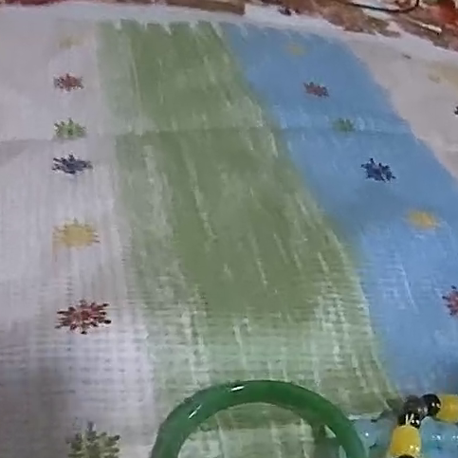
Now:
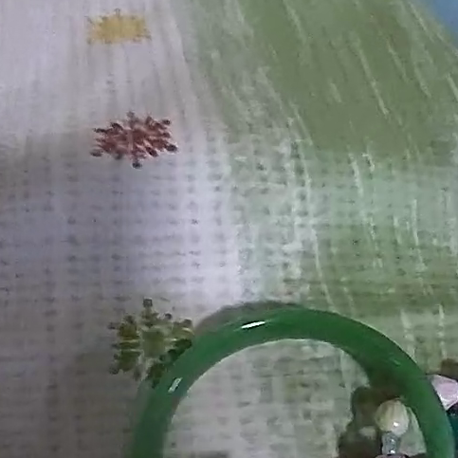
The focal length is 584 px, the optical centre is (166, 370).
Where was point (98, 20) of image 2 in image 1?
[61, 227]
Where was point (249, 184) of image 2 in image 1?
[159, 346]
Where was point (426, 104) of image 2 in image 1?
[300, 276]
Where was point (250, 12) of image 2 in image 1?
[172, 217]
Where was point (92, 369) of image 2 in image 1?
out of view
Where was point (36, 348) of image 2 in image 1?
[17, 453]
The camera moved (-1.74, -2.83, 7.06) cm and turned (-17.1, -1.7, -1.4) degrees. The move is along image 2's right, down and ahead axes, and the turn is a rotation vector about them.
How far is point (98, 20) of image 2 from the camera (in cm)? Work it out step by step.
Match in image 1: (61, 227)
Lens distortion: too large to triangulate
Depth by eye ≈ 17.6 cm
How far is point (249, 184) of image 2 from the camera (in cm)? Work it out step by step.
Match in image 1: (159, 346)
Lens distortion: too large to triangulate
Depth by eye ≈ 15.6 cm
